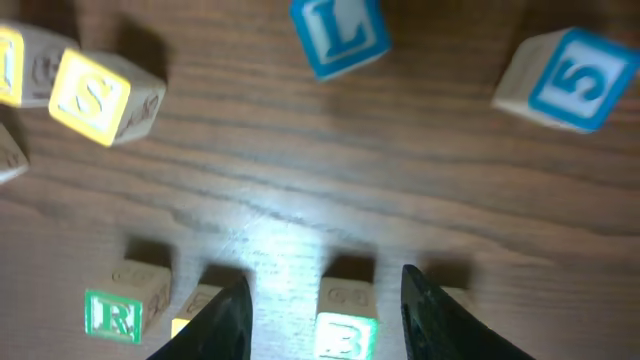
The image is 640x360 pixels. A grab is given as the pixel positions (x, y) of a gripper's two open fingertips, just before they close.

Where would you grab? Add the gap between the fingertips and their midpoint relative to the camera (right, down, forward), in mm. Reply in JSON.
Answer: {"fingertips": [[117, 12], [129, 171]], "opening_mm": 75, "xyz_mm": [-94, -40, 157]}

